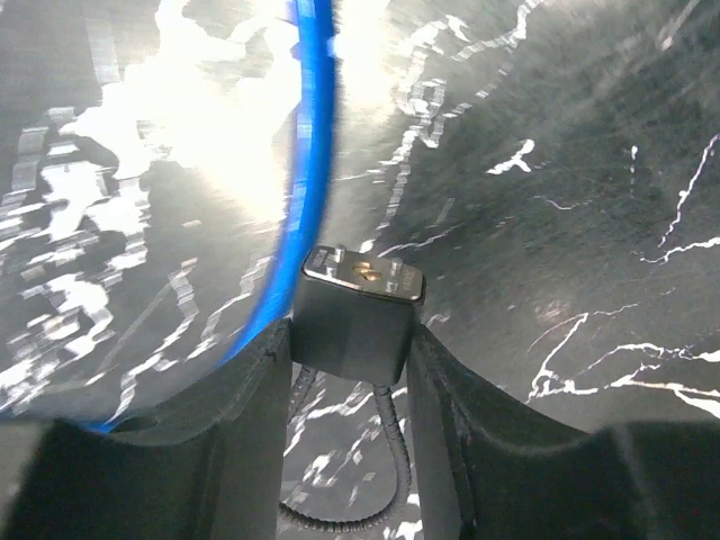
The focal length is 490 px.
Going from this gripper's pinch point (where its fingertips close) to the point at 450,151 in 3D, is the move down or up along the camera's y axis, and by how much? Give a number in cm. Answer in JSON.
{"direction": "up", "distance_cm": 5.9}

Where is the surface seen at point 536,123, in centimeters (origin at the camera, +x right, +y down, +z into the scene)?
(5.6, -4.7, 15.5)

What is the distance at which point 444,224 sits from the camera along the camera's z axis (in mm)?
174

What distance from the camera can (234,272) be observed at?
201 millimetres

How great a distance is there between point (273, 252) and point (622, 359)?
0.138 meters

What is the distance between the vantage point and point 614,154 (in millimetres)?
153

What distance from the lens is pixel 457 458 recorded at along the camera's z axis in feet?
0.215

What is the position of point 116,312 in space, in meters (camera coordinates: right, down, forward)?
(-0.112, 0.019, 0.223)

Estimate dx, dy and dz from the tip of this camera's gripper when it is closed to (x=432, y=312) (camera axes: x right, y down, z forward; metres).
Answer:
(0.031, -0.003, 0.040)

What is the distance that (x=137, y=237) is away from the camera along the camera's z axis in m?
0.204

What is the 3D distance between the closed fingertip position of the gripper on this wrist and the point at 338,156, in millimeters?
64

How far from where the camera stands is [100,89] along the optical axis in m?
0.181

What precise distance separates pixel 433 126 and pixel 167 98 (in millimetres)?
97

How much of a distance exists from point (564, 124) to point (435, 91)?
0.042 meters

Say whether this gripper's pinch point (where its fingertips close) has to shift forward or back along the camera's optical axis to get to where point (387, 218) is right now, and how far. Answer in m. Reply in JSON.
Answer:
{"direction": "forward", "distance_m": 0.028}

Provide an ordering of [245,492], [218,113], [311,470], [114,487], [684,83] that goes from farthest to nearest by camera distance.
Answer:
[311,470] → [218,113] → [684,83] → [245,492] → [114,487]

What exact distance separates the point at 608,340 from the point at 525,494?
0.493 ft

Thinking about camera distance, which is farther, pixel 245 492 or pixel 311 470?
pixel 311 470

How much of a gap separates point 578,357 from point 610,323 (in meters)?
0.018

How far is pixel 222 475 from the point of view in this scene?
0.202ft

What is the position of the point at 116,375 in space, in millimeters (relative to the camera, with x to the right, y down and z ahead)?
(-121, 52, 239)

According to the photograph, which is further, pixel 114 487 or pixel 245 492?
pixel 245 492

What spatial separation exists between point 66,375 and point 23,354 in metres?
0.026

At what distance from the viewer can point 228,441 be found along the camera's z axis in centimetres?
6.6

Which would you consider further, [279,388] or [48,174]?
[48,174]

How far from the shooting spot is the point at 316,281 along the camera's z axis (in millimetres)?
126

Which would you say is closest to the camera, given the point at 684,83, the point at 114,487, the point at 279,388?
the point at 114,487
